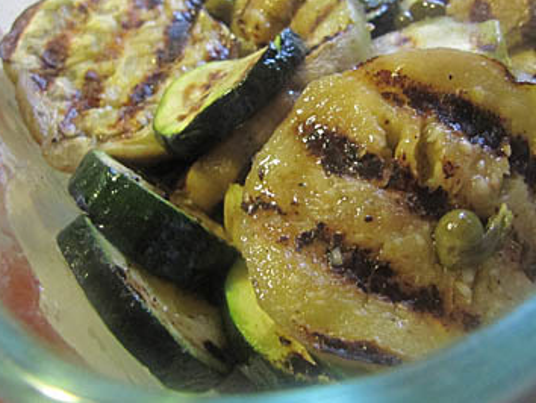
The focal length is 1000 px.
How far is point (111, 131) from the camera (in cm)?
24.7
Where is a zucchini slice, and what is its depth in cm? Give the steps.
Position in the image: (147, 311)
Opposite edges: (61, 232), (220, 379)
Size in the image = √((220 - 61)² + (379 - 232)²) = 217 px
True size ≈ 4.4 cm
Depth = focal length · true size / size in the image = 1000 · 4.4 / 217 = 20.3 cm
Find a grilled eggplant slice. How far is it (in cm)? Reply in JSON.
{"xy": [398, 191], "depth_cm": 18.7}
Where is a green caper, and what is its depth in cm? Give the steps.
Position in the image: (470, 237)
Opposite edges: (436, 250), (512, 218)
Size in the image = √((512 - 436)² + (250 - 218)²) = 82 px
True size ≈ 1.5 cm
Depth = focal length · true size / size in the image = 1000 · 1.5 / 82 = 18.3 cm
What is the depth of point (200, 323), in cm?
21.1
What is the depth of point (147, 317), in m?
0.196
